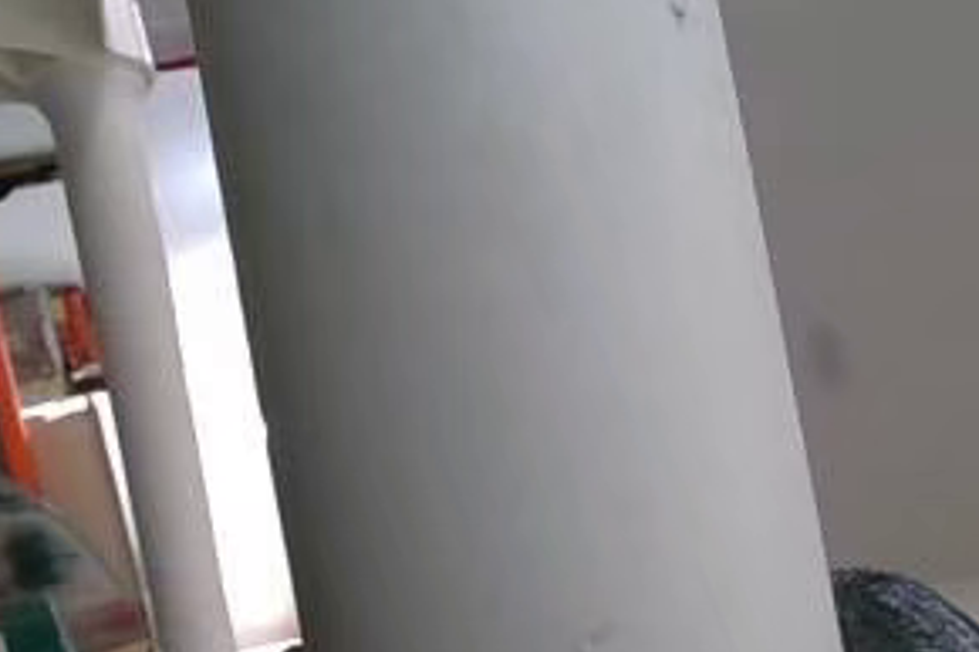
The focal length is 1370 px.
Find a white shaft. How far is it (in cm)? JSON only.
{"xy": [518, 336], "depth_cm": 6.3}
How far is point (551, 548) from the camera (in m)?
0.064
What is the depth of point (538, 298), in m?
0.063
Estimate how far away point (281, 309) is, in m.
0.068
